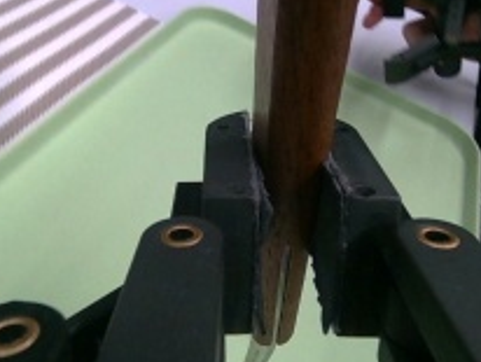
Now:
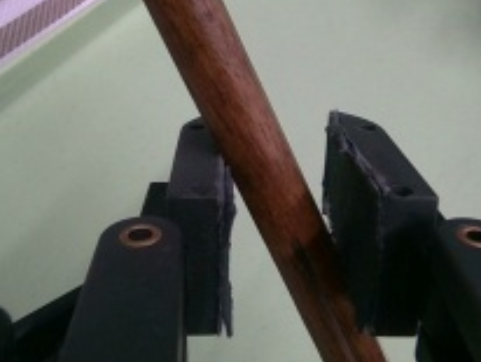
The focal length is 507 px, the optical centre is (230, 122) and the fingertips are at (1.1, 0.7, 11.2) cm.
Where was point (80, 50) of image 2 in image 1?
[28, 160]
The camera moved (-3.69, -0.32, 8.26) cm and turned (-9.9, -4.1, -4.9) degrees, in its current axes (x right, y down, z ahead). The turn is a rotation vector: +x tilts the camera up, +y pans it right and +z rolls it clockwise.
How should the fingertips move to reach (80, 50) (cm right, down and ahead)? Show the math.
In image 1: (28, 160)
Lens distortion: too large to triangulate
Depth by eye ≈ 19.5 cm
Right of the camera = (x − centre x) × depth / focal length = (80 − 230) × 19.5 / 507 = -5.8 cm
Down from the camera = (y − centre y) × depth / focal length = (50 − 122) × 19.5 / 507 = -2.8 cm
Offset = (right, down, depth) − fingertips = (-5.8, -2.8, 19.5) − (1.1, 0.7, 11.2) = (-6.9, -3.5, 8.3) cm
Between the fingers? no
